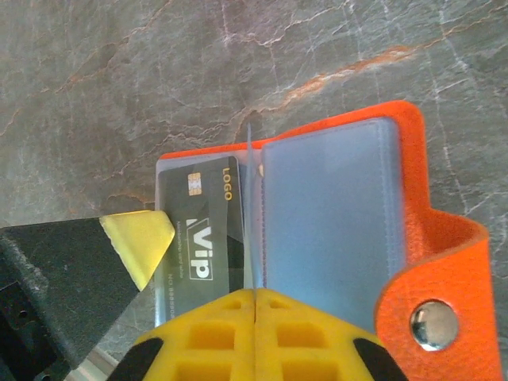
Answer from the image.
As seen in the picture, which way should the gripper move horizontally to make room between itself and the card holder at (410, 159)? left
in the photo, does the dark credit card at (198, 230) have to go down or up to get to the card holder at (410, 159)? up
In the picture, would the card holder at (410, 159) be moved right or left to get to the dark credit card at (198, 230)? left
